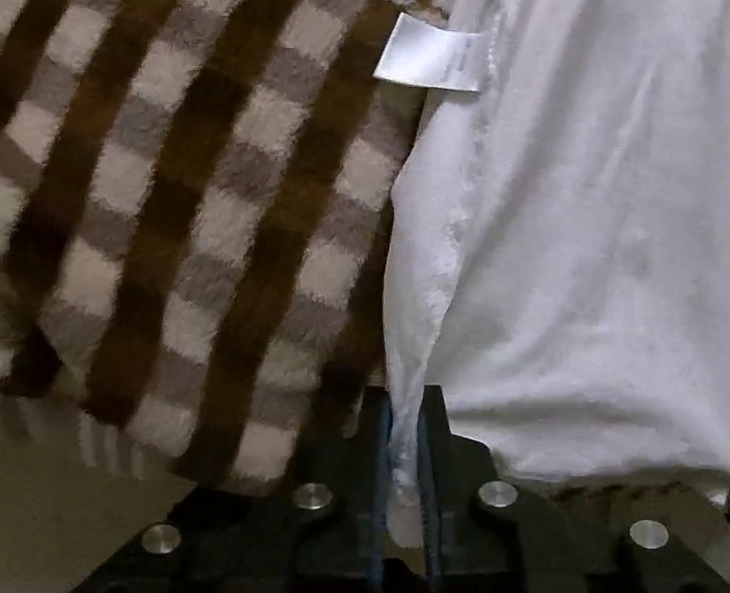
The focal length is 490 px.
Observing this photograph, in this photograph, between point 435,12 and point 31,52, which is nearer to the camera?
point 31,52

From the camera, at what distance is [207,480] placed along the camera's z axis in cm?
12.7

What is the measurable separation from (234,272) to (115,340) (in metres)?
0.037

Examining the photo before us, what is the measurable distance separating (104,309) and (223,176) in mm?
47

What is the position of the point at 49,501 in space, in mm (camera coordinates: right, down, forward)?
(-323, 213, 385)

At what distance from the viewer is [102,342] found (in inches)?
4.50

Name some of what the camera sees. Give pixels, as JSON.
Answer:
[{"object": "white cotton garment", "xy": [616, 177]}]

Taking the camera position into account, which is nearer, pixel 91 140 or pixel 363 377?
pixel 91 140

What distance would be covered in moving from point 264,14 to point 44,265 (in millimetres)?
92

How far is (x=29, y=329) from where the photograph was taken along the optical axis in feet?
0.356

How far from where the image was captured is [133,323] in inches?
4.61

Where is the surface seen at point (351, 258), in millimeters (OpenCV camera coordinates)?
(-4, -10, 135)

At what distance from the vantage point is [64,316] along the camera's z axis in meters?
0.110

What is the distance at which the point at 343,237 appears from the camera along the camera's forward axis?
134 millimetres

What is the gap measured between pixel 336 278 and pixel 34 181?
89 mm

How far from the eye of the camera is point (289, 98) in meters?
0.125

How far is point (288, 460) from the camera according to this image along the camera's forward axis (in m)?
0.134
